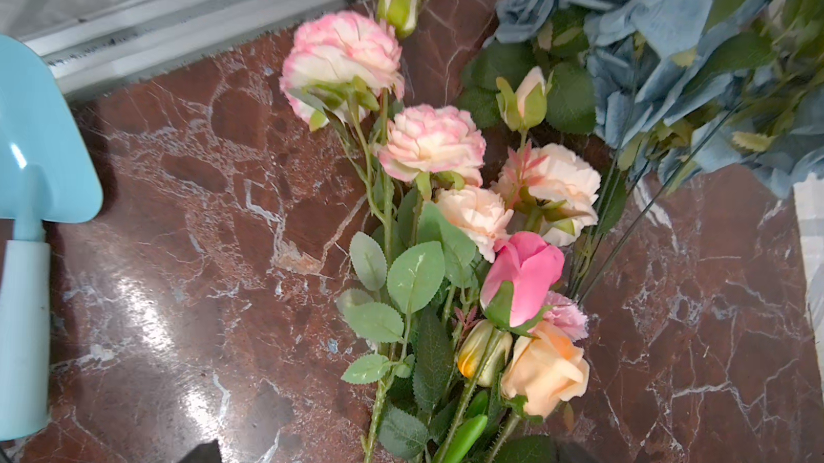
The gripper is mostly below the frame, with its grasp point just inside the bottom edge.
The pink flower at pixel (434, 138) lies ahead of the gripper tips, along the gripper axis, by 148 millimetres.
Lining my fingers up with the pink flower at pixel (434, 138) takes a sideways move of 28 millimetres right.
